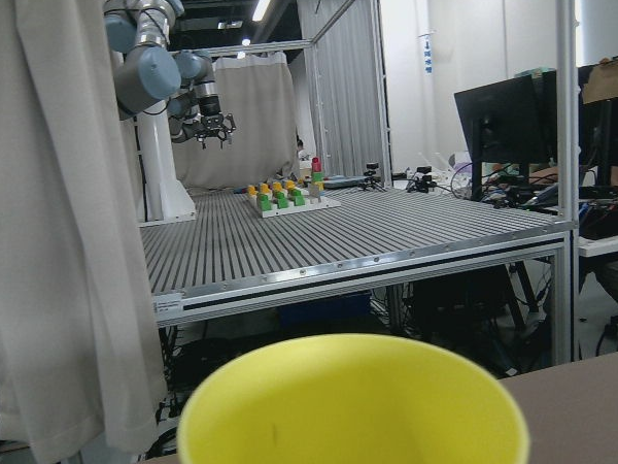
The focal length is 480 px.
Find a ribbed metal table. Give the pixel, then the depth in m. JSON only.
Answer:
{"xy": [318, 244], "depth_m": 1.174}

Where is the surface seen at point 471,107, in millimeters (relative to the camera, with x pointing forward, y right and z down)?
(2016, 680, -521)

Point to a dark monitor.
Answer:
(504,121)

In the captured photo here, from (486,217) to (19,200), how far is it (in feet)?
3.45

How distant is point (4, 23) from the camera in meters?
0.77

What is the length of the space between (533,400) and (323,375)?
0.27 m

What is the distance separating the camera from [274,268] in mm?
996

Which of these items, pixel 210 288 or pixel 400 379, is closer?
pixel 400 379

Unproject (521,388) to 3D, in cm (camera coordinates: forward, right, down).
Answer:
(39.3, 17.5, 12.9)

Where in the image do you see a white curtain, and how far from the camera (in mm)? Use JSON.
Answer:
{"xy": [50, 212], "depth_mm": 816}

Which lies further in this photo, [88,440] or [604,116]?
[604,116]

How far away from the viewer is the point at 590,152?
1453 millimetres

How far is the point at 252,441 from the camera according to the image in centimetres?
16.7

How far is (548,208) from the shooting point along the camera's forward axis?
53.18 inches

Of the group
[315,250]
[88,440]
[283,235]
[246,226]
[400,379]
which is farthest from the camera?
[246,226]

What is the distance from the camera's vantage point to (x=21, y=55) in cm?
77.9

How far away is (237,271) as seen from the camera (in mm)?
1010

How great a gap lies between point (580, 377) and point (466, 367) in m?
0.31

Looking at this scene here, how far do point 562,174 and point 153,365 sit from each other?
0.96m

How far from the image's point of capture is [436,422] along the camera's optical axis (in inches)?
6.36
